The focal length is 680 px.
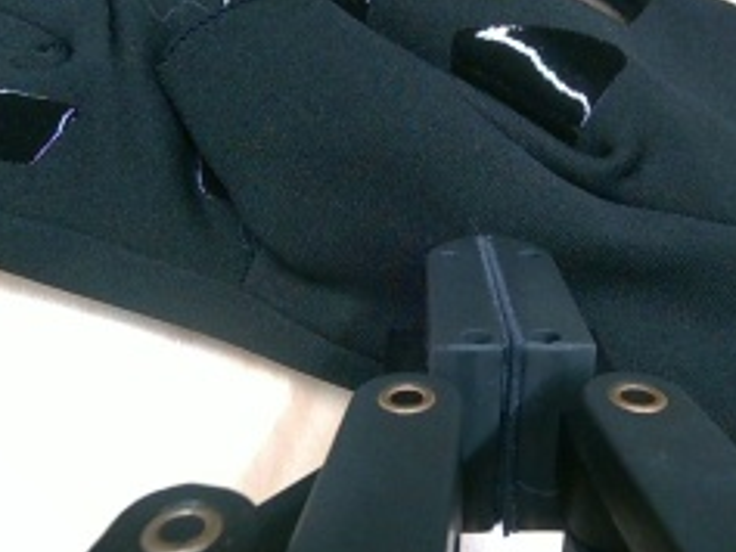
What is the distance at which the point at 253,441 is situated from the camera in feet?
0.334

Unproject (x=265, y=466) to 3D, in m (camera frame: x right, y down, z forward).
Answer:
(-0.015, 0.028, 0.100)

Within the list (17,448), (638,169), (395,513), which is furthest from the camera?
(638,169)

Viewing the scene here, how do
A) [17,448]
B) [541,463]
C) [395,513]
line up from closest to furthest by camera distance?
[395,513]
[541,463]
[17,448]

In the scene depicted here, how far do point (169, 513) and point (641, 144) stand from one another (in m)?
0.108

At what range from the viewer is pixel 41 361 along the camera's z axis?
11.1 cm

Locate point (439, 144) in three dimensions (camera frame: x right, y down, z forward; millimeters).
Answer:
(13, -23, 118)

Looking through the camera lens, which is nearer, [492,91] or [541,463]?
[541,463]

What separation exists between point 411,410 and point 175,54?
83 mm

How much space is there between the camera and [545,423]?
0.267 ft

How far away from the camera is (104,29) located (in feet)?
0.409

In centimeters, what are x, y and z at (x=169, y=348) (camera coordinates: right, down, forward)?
(-2.8, 1.1, 10.0)

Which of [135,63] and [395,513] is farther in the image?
[135,63]

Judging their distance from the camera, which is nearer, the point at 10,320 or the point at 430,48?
the point at 10,320

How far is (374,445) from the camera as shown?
0.068m

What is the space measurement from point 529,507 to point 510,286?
0.031 m

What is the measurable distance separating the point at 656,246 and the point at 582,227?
0.57 inches

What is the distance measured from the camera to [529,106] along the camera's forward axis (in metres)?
0.132

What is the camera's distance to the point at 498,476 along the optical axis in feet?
0.273

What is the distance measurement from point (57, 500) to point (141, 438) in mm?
14

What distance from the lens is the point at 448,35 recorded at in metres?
0.132

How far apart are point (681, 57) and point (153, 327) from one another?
121 millimetres

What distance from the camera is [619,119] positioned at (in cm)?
13.0
